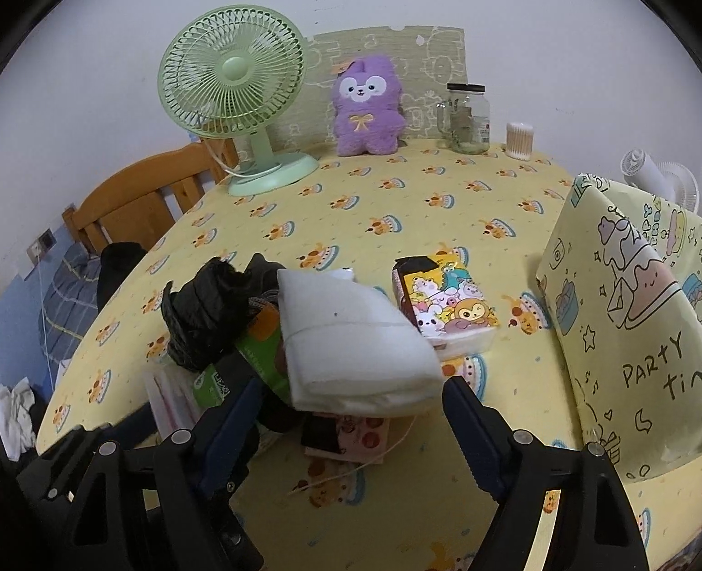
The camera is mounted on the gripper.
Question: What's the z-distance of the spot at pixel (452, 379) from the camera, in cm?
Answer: 10.3 centimeters

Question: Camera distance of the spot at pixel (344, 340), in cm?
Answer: 12.0 centimeters

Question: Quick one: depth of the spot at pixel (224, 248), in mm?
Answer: 305 millimeters

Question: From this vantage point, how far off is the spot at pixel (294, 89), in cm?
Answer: 34.2 centimeters

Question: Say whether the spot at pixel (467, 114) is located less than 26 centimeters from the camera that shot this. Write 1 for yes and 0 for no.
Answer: 0

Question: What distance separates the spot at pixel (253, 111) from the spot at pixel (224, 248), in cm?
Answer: 20.5 centimeters

